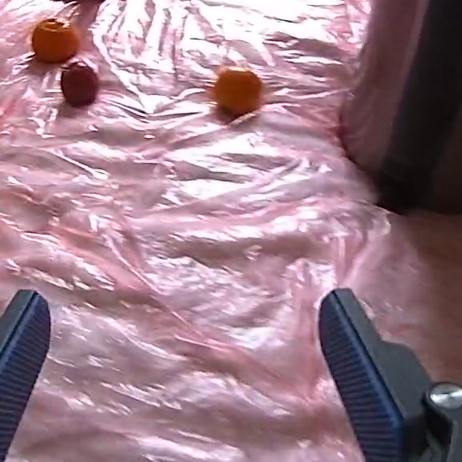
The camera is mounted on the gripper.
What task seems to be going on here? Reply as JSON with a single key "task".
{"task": "picking up fruit from a pink plastic sheet"}

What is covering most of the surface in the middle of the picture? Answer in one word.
Plastic

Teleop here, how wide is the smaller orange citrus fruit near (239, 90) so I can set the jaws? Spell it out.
Four centimetres

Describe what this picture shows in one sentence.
Two orange fruits and a dark red, roundish fruit lie on a crinkled, shiny pink plastic sheet, with a dark object at the upper right and two dark gripper fingers in the foreground.

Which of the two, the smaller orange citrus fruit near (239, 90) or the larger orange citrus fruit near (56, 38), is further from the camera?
The larger orange citrus fruit

